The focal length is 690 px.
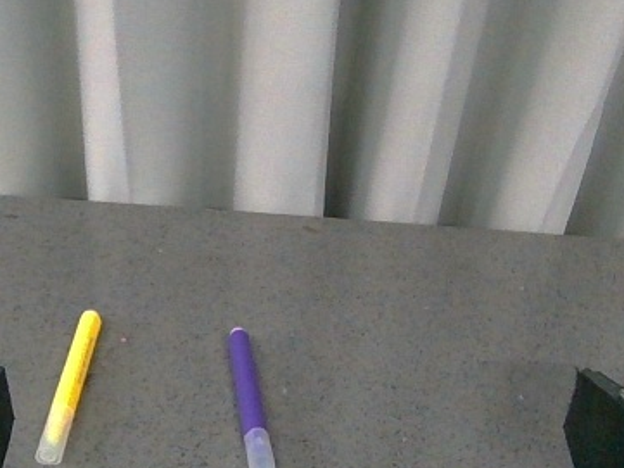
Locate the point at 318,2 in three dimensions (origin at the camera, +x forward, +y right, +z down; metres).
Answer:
(0.583, 0.004, -0.192)

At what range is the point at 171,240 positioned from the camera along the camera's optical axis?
2.055 ft

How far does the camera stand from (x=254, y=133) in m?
0.655

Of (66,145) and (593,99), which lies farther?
(66,145)

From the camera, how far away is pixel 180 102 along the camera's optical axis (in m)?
0.633

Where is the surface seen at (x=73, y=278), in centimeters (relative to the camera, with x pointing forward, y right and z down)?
(55.2, -19.8, 3.7)

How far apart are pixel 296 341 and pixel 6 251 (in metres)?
0.273

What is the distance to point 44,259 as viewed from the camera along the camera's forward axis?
0.574 m

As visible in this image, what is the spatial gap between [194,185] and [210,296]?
0.562 ft

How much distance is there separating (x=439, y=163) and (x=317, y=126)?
120 millimetres

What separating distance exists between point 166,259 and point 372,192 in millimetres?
215

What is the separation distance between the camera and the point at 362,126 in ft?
2.205

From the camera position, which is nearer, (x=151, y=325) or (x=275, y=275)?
(x=151, y=325)

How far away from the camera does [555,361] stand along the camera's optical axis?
0.530 meters

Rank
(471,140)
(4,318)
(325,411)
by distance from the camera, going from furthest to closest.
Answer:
(471,140) > (4,318) > (325,411)

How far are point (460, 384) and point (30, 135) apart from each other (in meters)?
0.451

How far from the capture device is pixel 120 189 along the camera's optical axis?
2.182 ft

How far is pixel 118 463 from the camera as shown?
0.391 meters

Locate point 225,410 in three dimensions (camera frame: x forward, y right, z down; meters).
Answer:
(0.442, -0.056, 0.115)

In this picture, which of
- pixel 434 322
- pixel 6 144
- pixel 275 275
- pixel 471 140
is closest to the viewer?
pixel 434 322

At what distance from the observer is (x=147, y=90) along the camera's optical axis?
608 mm

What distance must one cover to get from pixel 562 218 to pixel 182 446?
46.4 centimetres

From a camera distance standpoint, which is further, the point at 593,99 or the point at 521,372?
the point at 593,99
